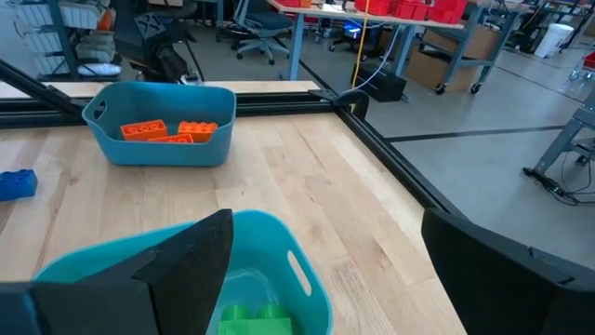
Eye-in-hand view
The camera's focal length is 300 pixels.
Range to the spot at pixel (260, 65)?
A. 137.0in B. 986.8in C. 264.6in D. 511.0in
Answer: A.
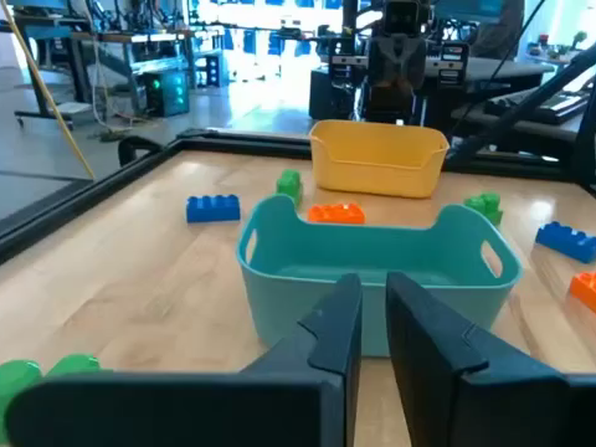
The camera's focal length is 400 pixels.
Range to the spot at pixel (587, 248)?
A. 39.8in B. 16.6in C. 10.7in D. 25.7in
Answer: B.
